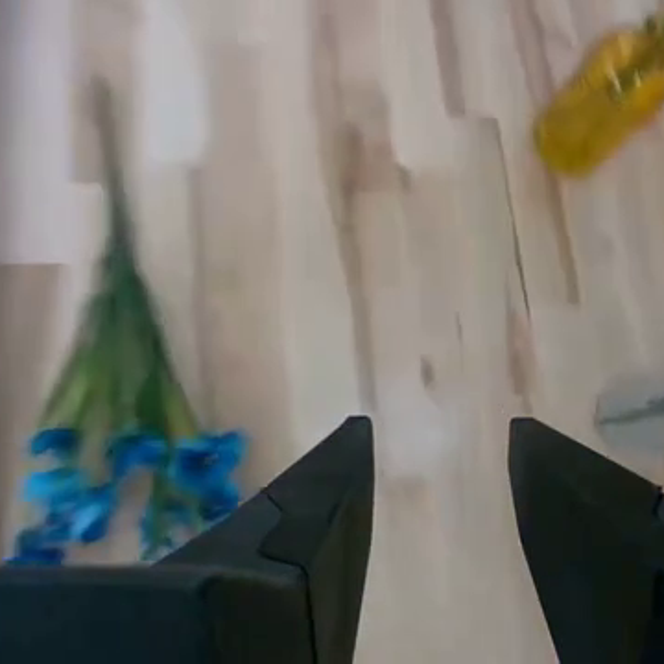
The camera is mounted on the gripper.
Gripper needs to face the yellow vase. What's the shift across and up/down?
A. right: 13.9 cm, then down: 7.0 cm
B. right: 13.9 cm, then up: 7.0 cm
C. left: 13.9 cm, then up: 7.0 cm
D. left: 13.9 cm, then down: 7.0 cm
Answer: B
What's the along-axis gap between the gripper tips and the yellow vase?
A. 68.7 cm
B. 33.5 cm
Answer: B
